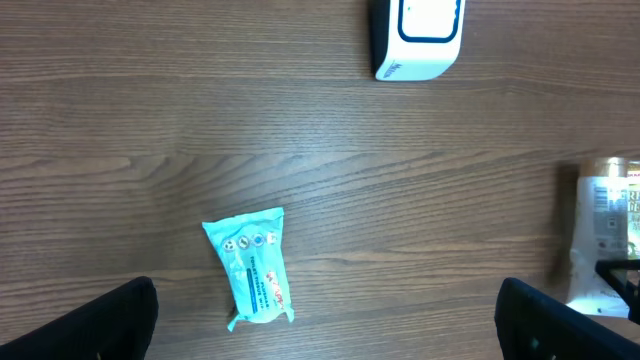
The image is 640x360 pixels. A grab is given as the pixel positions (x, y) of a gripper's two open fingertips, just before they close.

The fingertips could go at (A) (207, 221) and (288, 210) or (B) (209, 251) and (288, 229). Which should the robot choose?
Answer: B

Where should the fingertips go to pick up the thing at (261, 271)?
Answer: [[215, 272], [292, 262]]

